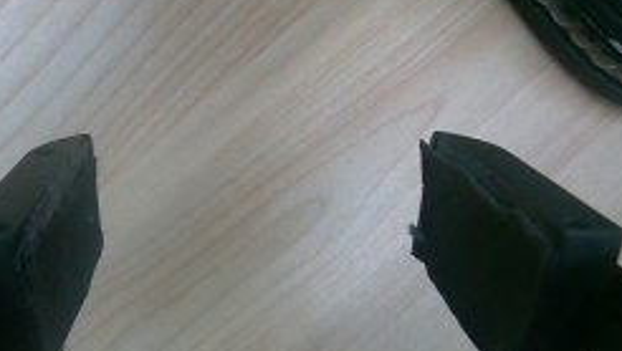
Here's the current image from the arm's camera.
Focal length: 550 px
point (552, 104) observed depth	19.1 cm.
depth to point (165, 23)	16.5 cm.
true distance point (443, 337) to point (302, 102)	8.6 cm.
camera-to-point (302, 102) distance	17.3 cm.
